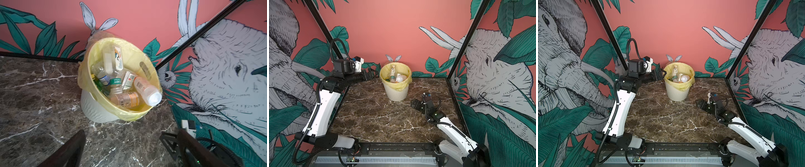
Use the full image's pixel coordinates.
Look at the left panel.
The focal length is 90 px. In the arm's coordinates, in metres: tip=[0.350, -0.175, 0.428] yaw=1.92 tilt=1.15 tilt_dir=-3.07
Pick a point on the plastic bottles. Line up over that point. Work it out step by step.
Plastic bottles: pixel (145, 89)
Spot straight below the gripper: (79, 146)
Offset right in the picture ≈ 0.116 m
Offset up in the picture ≈ 0.132 m
Picture right, in the arm's axes = (cos(yaw), sin(yaw)) = (cos(1.92), sin(1.92)) = (-0.342, 0.940)
Picture up, in the arm's axes = (-sin(yaw), cos(yaw)) = (-0.940, -0.342)
Move = offset right × picture right + offset up × picture up = 0.116 × (-0.342, 0.940) + 0.132 × (-0.940, -0.342) = (-0.164, 0.064) m
Goal = tip + move = (0.350, -0.175) + (-0.164, 0.064) = (0.186, -0.111) m
Length of the move = √((-0.164)² + 0.064²) = 0.176 m
Lined up to begin with (within 0.02 m)? 0.176 ≥ 0.02, so no
